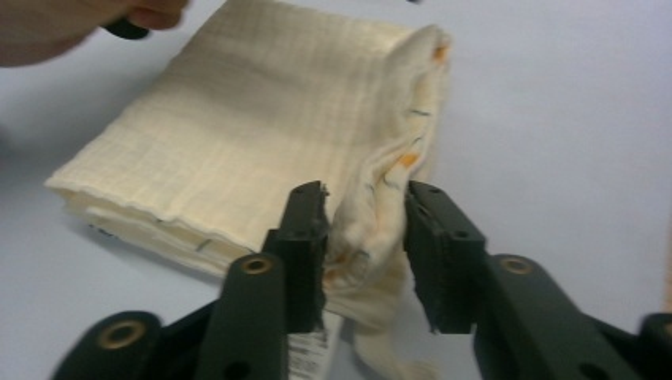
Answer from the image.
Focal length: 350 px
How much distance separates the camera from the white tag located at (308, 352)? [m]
0.100 m
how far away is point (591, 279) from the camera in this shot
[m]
0.122 m
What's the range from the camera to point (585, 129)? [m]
0.158 m
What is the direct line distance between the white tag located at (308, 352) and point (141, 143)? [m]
0.121 m
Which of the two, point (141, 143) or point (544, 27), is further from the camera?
point (544, 27)
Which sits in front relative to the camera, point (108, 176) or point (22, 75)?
point (108, 176)
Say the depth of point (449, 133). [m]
0.164 m
